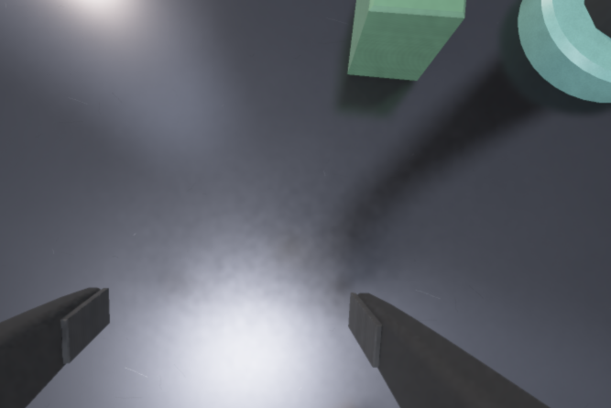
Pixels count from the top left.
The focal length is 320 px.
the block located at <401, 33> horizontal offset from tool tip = right 7.8 cm
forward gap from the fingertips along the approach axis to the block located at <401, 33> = 1.8 cm
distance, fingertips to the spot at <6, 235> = 15.0 cm
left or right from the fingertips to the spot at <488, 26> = right
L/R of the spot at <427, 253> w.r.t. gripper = right
